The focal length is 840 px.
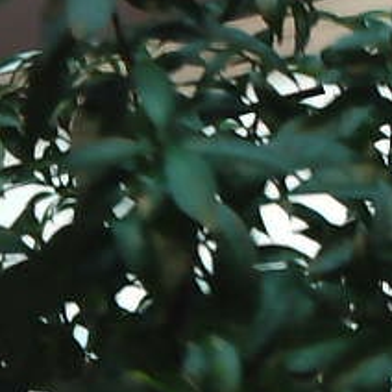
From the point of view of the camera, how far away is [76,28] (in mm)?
210

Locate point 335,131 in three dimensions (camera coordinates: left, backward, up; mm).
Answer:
(-37, -221, 17)

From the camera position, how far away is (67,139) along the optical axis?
245 mm

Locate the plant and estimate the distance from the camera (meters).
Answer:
(222,298), 0.188 meters

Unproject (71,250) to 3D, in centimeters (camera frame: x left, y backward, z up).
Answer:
(2.9, -20.9, -1.3)

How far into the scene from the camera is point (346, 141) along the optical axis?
0.220 m

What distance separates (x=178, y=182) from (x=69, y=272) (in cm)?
4.6

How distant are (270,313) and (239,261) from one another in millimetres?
15

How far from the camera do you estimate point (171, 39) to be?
9.23 inches

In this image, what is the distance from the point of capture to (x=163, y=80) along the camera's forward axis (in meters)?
0.198

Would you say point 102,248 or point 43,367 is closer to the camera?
point 102,248

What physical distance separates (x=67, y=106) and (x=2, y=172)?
0.374ft

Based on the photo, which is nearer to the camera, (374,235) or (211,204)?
(211,204)

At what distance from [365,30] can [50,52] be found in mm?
91

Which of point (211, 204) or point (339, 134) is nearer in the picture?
point (211, 204)

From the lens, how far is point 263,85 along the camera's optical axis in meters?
0.253

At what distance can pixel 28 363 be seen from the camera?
0.762 ft

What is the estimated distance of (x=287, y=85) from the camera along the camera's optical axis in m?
0.253
